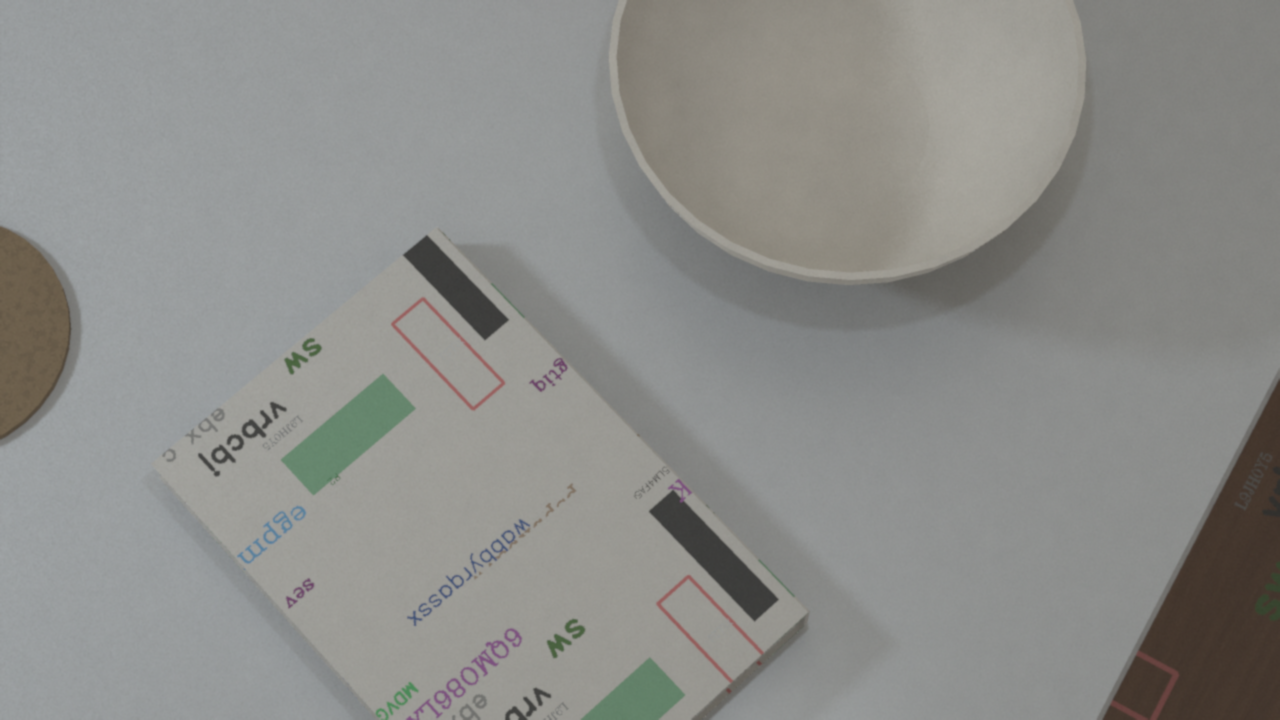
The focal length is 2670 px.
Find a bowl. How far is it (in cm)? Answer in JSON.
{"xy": [848, 123], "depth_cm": 109.6}
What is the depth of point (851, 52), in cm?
110.7
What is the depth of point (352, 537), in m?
1.021
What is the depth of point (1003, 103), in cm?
108.1
